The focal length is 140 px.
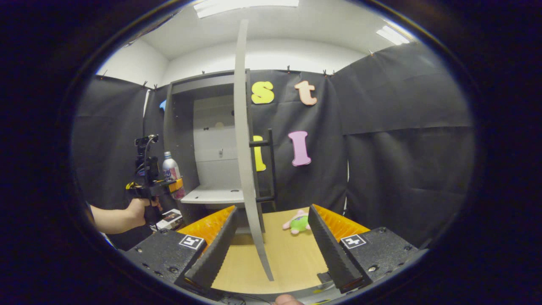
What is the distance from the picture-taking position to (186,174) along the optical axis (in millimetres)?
543

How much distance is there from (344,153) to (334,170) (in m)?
0.177

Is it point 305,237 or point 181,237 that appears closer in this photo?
point 181,237

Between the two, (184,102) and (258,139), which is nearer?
(184,102)

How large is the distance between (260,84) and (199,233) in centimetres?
109.9

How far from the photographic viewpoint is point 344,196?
1.002 meters

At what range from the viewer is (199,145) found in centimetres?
66.1

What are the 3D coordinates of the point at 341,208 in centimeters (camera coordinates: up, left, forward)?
(-53.3, -62.0, 100.8)

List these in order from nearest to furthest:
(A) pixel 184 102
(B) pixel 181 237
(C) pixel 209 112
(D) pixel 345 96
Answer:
(B) pixel 181 237
(A) pixel 184 102
(C) pixel 209 112
(D) pixel 345 96

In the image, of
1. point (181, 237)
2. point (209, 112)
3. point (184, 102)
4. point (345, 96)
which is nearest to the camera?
point (181, 237)

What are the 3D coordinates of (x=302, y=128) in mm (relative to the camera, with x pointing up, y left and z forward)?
(228, -226, 962)

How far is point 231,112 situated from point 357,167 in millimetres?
976

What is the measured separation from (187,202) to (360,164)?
1092 millimetres

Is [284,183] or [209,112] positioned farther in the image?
[284,183]

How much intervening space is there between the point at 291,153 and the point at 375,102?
2.404ft

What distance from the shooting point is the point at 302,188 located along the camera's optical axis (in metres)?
0.956

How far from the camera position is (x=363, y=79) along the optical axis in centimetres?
63.7

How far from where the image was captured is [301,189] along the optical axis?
955 millimetres

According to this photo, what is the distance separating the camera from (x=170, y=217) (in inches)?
21.30

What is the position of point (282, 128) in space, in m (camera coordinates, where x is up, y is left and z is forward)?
(0.219, -0.074, 0.954)

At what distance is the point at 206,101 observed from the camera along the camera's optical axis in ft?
2.161

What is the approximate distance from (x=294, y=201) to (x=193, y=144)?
2.650 ft

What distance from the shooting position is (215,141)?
0.693m
